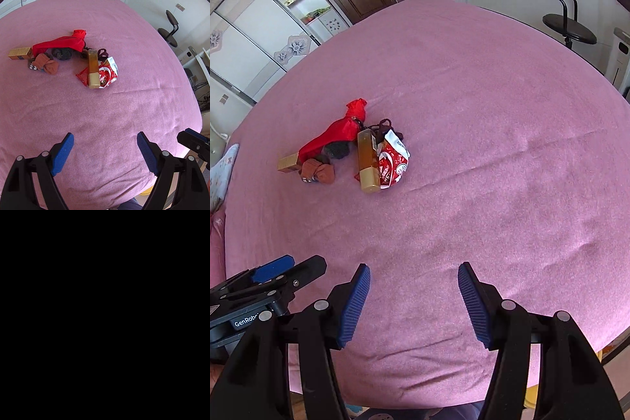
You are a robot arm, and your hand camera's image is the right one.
Range to the box located at column 288, row 162? (Unit: cm) Answer in a sentence. It's about 45.9 cm away.
The wrapper located at column 393, row 161 and the spot at pixel column 397, row 76: which of them is farther from the lens? Answer in a sentence. The spot at pixel column 397, row 76 is farther.
Depth of the bottle located at column 368, row 161 from the viewer? (Unit: cm) Answer in a sentence. The depth is 32.5 cm.
Is the spot at pixel column 249, row 208 farther from the camera than the spot at pixel column 355, row 284, or is it the other way around? Tell me briefly. The spot at pixel column 249, row 208.
Give me the direct distance from the box located at column 288, row 162 to the bottle located at column 368, row 161. (Unit: cm) Tell me briefly. roughly 32.0 cm
